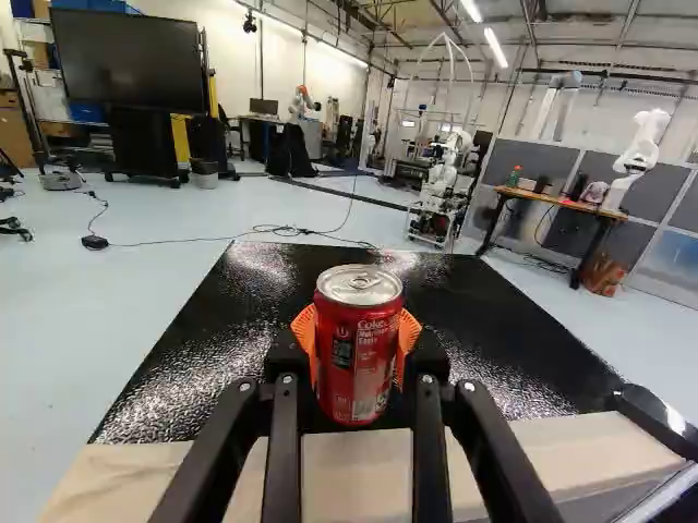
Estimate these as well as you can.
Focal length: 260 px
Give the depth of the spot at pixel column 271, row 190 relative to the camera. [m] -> Around 4.23 m
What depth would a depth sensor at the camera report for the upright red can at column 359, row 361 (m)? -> Around 0.16 m
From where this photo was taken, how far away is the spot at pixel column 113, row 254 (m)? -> Around 1.83 m
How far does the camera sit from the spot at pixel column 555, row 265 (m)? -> Around 2.95 m
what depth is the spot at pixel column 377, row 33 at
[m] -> Around 6.90 m
